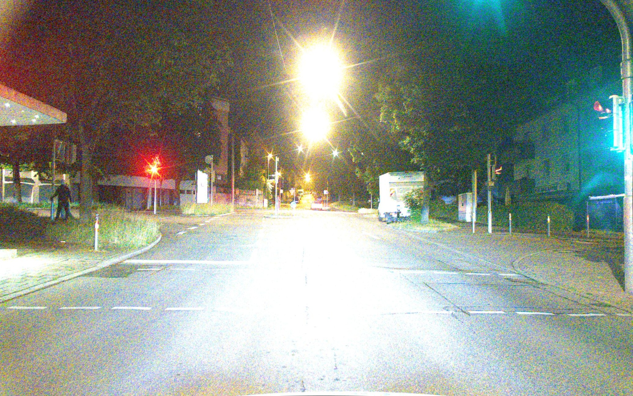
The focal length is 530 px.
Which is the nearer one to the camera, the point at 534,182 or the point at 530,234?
the point at 530,234

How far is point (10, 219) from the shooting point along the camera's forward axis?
24077mm

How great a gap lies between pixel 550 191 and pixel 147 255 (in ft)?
116

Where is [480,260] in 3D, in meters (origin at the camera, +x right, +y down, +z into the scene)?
(4.16, 1.65, 13.97)

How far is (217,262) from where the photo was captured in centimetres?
1252

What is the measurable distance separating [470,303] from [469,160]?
71.9 ft

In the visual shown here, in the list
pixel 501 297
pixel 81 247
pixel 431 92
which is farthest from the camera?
pixel 431 92

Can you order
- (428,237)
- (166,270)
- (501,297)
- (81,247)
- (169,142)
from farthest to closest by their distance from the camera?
(169,142) > (428,237) > (81,247) > (166,270) > (501,297)

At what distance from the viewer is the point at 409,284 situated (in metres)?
9.76

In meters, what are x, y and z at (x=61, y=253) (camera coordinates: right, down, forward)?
(-6.40, 1.38, 13.09)

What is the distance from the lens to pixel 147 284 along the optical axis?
9.39 m

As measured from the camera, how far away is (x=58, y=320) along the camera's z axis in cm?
664

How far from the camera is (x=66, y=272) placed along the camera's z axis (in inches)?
404

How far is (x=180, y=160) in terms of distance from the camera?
47788 mm

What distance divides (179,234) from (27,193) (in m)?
35.1

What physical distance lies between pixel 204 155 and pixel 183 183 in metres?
14.7

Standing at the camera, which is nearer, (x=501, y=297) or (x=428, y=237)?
(x=501, y=297)

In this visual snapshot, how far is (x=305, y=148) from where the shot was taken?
237 feet

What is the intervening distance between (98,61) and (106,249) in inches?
190

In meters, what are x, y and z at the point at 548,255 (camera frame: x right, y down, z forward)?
(6.02, 1.54, 14.13)

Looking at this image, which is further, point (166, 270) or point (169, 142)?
point (169, 142)

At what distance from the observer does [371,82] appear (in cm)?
4305

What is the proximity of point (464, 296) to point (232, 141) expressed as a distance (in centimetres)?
6214
